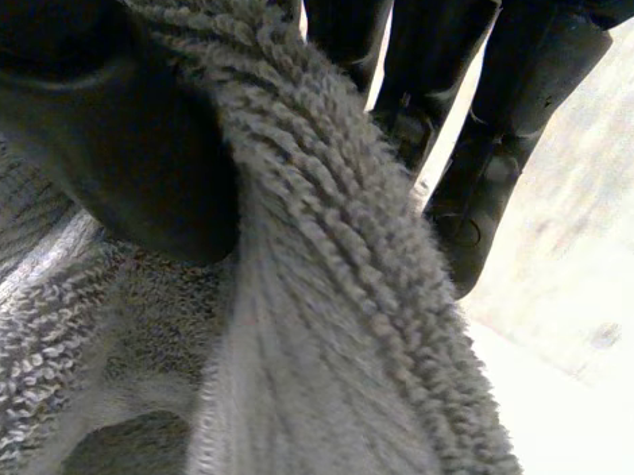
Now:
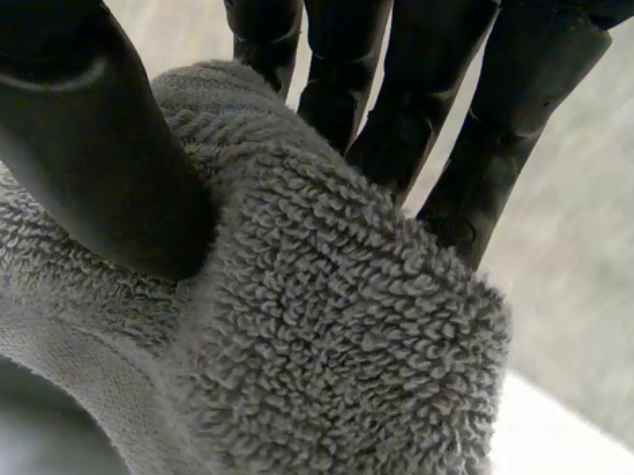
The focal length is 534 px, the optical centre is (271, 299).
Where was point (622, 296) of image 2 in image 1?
out of view
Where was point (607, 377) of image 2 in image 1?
out of view
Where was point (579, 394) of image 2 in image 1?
out of view
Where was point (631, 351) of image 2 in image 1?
out of view
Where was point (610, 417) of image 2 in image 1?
out of view
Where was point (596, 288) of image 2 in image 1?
out of view
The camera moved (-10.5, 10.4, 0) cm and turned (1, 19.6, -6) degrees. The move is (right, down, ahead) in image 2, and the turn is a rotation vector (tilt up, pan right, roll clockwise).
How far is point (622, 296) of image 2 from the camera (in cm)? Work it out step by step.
Match in image 1: out of view, so can't triangulate
Depth ≈ 59.6 cm
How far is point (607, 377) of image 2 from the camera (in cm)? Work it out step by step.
Match in image 1: out of view, so can't triangulate
Depth ≈ 61.3 cm
